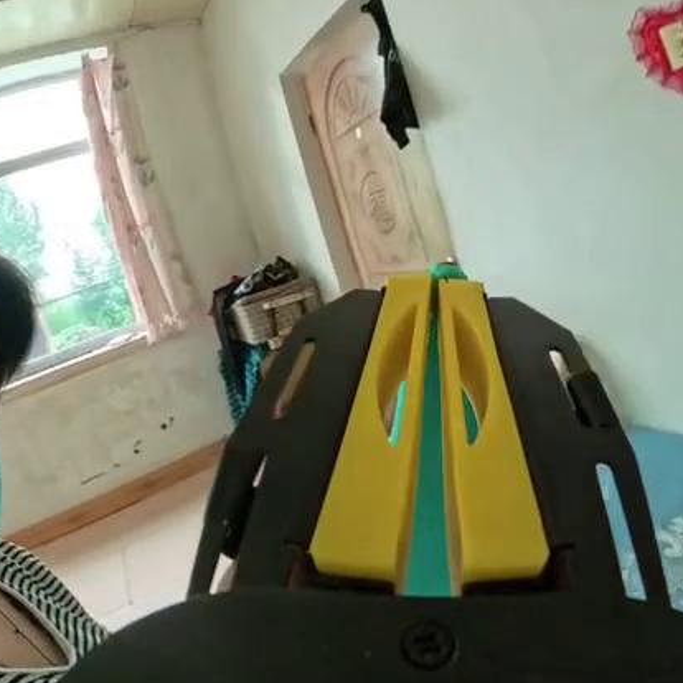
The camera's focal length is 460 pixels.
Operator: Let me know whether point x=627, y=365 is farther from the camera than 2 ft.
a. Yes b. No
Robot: a
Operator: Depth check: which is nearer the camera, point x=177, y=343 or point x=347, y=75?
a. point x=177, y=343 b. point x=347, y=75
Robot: b
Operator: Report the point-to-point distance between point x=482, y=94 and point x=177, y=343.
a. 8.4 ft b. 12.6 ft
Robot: a
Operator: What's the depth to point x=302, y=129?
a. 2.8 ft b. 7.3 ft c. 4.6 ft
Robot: b
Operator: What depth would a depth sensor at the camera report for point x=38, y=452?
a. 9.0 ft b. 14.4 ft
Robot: a
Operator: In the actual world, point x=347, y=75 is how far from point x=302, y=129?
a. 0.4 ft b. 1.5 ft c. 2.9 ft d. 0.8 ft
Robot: b
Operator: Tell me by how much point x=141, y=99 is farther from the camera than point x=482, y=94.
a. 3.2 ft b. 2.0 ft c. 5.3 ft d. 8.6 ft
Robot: c
